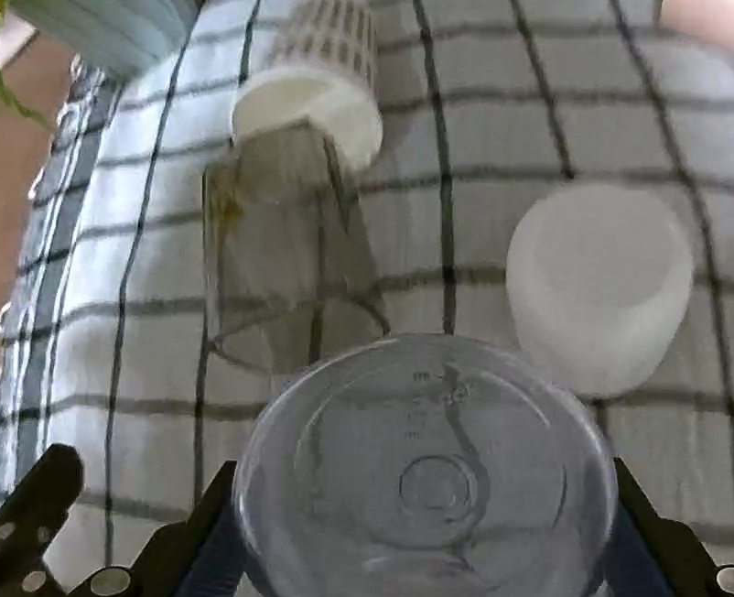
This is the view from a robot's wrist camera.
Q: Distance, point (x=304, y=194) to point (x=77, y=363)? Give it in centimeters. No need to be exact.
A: 18 cm.
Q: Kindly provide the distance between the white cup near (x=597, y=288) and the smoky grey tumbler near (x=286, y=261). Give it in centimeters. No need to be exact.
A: 11 cm.
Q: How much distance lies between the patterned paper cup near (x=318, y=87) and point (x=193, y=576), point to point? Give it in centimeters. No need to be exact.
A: 20 cm.
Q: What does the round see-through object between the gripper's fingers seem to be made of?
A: Clear plastic
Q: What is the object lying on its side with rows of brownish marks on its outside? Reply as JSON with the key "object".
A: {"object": "cup"}
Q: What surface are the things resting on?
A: They are resting on a white cloth with a dark grid pattern.
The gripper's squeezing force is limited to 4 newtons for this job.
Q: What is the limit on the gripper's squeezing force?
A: 4 newtons
